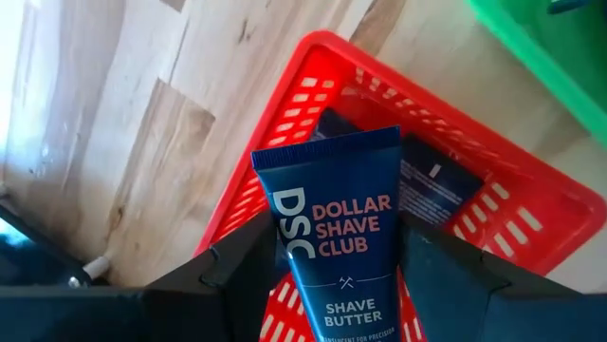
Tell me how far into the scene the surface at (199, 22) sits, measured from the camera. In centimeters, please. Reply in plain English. Close to 16.6 centimetres.
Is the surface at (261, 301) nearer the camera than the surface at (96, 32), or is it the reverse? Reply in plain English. Should be the surface at (261, 301).
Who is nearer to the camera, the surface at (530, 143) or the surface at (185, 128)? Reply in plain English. Should be the surface at (530, 143).
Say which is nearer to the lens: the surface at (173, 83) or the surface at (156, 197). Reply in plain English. The surface at (173, 83) is closest.
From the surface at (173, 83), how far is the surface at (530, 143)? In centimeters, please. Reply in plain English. Straight line: 19.5 centimetres.
